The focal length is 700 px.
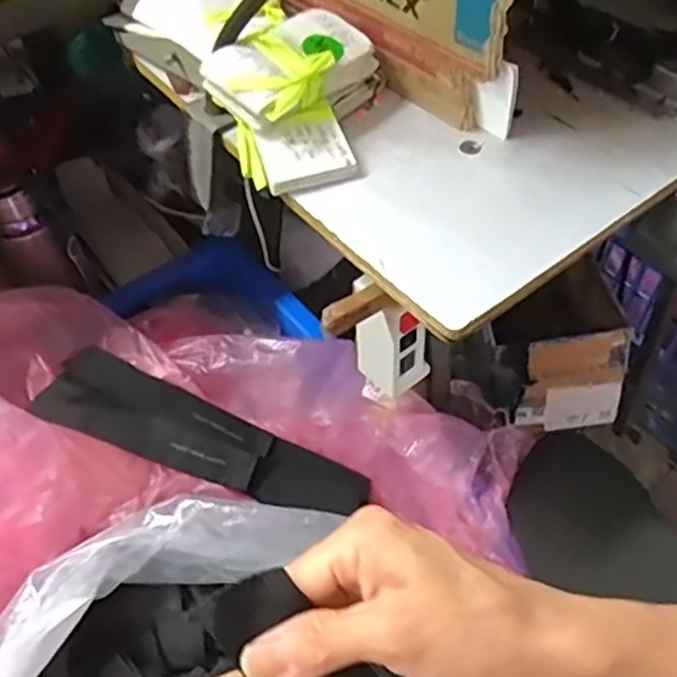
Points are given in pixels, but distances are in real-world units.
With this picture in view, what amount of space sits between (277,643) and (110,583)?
0.332m

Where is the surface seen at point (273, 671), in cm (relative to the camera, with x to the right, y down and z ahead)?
(-2.4, 12.4, 26.2)

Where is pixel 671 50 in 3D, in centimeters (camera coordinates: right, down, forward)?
(26.2, -22.6, 55.1)

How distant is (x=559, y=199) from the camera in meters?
0.469

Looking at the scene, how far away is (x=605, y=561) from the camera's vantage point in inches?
21.80

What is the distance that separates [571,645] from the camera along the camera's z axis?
0.834ft

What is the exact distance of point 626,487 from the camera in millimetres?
580

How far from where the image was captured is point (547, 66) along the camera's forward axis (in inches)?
21.41

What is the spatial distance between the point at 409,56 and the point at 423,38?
0.023 meters

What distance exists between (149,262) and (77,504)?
15.58 inches

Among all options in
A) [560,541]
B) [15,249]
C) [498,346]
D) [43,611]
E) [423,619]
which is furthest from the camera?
[498,346]

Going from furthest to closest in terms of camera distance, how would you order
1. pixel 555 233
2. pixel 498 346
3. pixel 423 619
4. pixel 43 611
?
1. pixel 498 346
2. pixel 43 611
3. pixel 555 233
4. pixel 423 619

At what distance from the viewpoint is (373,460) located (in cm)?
67.1

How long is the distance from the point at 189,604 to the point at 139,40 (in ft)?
1.479

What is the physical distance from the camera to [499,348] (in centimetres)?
86.1

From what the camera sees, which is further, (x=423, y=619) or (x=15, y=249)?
(x=15, y=249)

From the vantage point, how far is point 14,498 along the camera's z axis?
1.882ft

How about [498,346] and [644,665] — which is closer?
[644,665]

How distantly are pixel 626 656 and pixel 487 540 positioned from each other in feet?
1.102

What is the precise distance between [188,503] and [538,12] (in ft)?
1.655

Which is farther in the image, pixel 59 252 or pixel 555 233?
pixel 59 252

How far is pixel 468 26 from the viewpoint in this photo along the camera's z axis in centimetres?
44.4

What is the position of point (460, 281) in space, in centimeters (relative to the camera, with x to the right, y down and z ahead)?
(7.4, -3.4, 42.1)
